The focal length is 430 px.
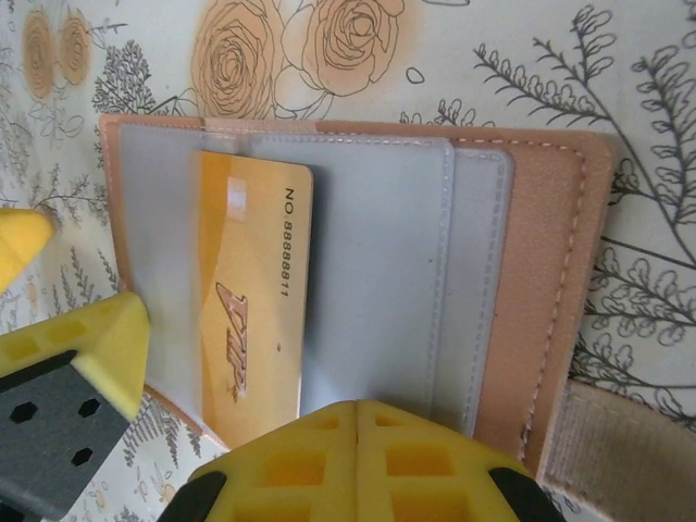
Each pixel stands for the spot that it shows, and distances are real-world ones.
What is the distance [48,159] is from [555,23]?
23.0 cm

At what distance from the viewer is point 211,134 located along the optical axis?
0.388 feet

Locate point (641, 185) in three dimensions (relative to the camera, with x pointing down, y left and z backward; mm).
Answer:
(-12, -45, -66)

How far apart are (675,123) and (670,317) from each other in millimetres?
29

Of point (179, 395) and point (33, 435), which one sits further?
point (179, 395)

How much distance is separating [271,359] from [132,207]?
0.265 feet

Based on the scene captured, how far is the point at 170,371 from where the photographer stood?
0.497ft

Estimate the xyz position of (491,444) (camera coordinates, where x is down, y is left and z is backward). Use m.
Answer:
(0.037, -0.028, -0.084)

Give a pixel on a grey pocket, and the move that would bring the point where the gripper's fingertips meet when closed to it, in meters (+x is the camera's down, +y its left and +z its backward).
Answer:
(375, 273), offset (-0.033, -0.004, 0.001)

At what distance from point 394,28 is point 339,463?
83mm

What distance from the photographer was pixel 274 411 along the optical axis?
113mm

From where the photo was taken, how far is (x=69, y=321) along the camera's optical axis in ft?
0.436

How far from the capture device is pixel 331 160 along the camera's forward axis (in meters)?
0.096

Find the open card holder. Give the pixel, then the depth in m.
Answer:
(555, 273), 0.072 m

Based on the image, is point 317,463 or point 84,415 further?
point 84,415

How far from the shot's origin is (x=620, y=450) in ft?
0.235

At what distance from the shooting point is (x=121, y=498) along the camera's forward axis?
8.02 inches

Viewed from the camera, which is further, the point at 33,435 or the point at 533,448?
the point at 33,435

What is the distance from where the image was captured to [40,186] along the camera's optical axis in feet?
0.714
